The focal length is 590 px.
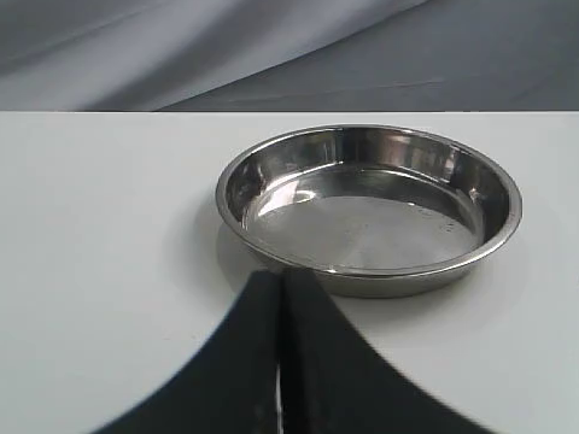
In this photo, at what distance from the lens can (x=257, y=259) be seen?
0.436 m

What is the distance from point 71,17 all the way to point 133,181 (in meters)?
0.729

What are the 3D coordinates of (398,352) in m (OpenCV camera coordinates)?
(0.066, 0.082, 0.371)

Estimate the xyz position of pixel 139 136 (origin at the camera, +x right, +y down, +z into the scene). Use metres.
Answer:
(-0.166, -0.088, 0.647)

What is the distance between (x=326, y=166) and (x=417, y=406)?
19.62 inches

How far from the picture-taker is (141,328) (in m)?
0.392

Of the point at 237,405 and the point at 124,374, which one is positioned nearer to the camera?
the point at 237,405

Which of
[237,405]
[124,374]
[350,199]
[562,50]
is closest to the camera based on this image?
[237,405]

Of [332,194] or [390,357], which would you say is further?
[332,194]

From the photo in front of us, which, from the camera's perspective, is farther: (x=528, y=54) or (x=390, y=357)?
(x=528, y=54)

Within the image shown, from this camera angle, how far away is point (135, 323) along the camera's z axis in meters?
0.397

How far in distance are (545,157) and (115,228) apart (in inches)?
15.83

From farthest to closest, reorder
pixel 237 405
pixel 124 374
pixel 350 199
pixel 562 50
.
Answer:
pixel 562 50, pixel 350 199, pixel 124 374, pixel 237 405

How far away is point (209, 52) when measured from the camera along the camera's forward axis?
1157 mm

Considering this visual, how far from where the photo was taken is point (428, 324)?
1.277 ft

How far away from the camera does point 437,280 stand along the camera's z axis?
0.396 m

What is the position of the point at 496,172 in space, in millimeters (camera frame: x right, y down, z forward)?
(164, -35, 476)

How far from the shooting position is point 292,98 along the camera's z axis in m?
1.198

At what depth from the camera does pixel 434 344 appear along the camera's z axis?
0.375 m

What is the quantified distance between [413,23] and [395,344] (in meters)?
0.852

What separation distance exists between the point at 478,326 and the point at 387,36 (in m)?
0.830

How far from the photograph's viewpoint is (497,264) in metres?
0.439

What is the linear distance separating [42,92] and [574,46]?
1.053m
